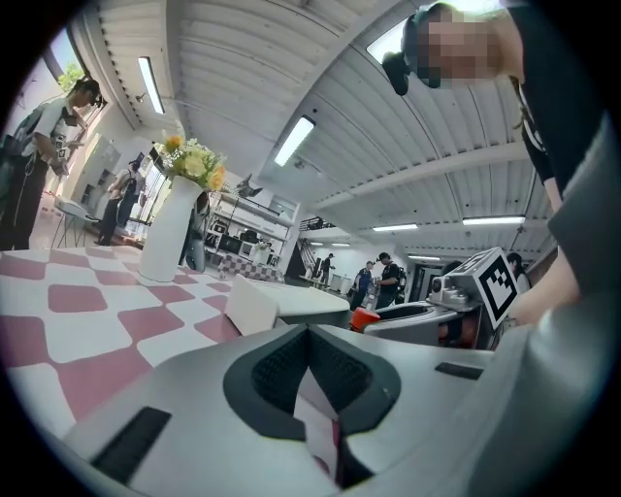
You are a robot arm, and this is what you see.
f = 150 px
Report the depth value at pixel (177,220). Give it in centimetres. 25.7 centimetres
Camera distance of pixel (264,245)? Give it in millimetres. 1969 millimetres
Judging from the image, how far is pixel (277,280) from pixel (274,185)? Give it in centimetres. 291.4 centimetres
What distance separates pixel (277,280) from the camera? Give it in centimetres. 203.9 centimetres
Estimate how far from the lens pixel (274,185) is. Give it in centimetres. 387.7 centimetres
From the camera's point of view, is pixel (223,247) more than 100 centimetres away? yes
